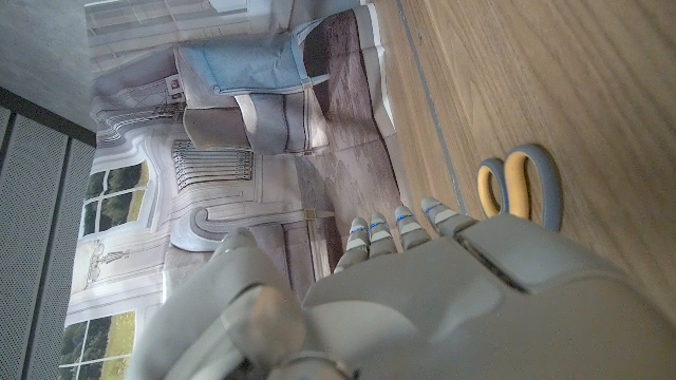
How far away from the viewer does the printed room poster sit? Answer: I'd say 0.556 meters.
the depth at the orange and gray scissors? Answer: I'd estimate 0.171 meters.
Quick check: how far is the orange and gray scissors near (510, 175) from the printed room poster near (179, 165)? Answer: ~0.638 meters
